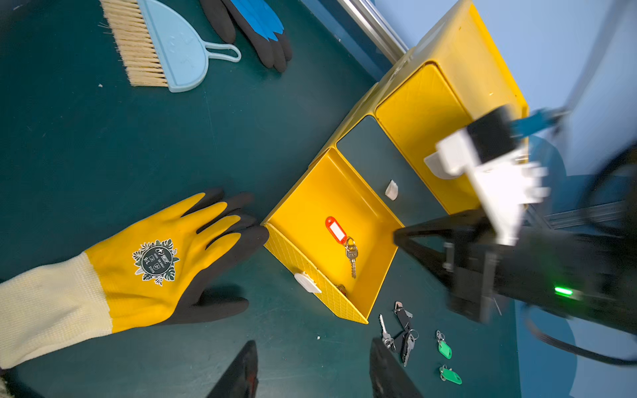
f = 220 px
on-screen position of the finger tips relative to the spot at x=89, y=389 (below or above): above
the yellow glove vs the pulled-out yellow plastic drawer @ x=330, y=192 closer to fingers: the yellow glove
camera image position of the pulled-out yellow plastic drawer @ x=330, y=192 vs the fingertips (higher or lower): higher
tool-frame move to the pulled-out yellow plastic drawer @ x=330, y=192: right by 2.8 cm, down by 5.6 cm, forward by 28.6 cm
